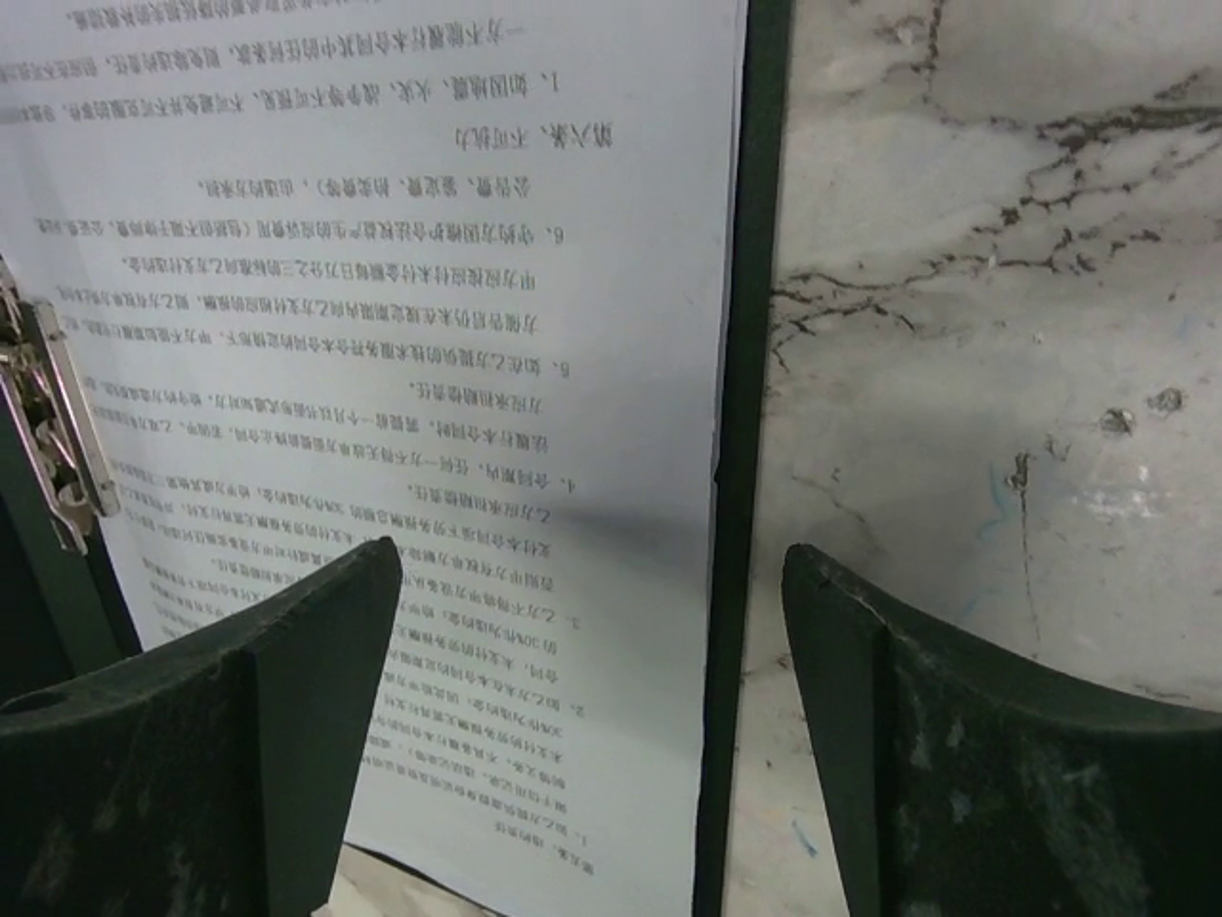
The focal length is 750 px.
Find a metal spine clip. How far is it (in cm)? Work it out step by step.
Position in the image: (44, 400)
Edge pixels: (15, 425), (85, 401)
Size in pixels = √((85 − 15)² + (425 − 401)²) = 74 px
True size ≈ 2.2 cm
Depth = focal length × true size ÷ size in pixels = 750 × 2.2 ÷ 74 = 22.3 cm
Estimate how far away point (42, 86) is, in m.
0.191
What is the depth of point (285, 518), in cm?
20.8
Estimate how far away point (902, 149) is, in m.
0.118
